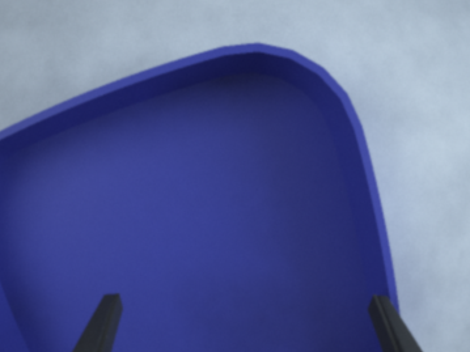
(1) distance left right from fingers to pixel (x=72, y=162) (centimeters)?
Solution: 7.9 cm to the left.
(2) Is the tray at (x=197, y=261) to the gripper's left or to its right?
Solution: Left.
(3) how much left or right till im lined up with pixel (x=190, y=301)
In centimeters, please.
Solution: 2.5 cm to the left.
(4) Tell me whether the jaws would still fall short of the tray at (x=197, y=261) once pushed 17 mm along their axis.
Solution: Yes.
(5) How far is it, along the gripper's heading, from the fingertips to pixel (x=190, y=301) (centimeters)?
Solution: About 2.4 cm.
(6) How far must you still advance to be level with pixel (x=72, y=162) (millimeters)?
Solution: About 52 mm.
